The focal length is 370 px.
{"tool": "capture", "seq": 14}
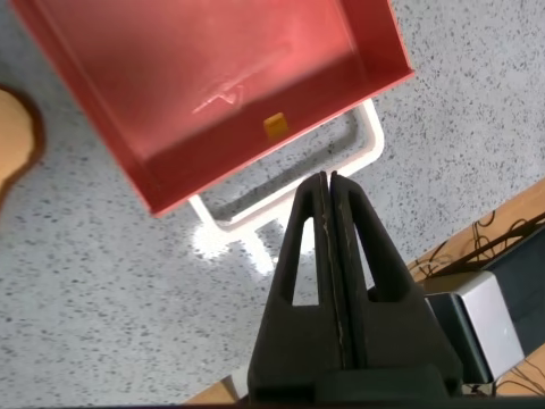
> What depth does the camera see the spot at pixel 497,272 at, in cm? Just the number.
41.9
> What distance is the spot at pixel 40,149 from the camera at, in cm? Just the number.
24.1
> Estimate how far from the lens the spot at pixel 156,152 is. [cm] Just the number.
26.9
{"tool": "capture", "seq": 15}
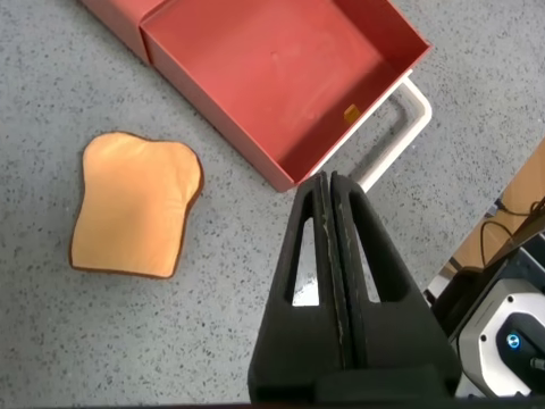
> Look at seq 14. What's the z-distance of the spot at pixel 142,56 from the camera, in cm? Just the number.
25.4
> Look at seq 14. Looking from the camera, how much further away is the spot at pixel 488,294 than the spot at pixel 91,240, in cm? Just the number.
14.0
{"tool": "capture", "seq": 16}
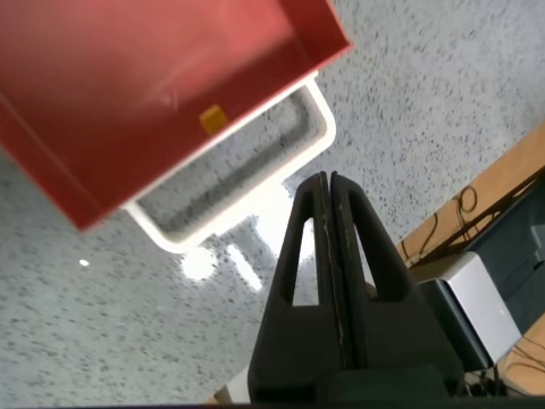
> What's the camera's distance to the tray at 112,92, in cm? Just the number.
24.6
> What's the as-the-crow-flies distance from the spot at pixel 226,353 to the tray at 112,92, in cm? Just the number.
21.2
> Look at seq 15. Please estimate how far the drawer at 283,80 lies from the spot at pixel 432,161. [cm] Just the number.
18.2
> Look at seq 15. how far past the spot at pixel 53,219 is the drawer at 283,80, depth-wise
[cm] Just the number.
5.2
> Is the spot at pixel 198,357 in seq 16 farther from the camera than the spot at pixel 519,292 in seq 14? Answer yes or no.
no
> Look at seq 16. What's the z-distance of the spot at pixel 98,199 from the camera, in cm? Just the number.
25.3
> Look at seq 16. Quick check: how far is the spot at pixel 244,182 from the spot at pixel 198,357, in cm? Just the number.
14.3
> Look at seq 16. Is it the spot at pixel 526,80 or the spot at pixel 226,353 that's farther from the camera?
spot at pixel 526,80
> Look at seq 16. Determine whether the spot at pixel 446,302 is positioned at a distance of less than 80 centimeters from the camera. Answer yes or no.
yes
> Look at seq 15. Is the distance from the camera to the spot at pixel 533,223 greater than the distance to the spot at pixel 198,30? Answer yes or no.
yes
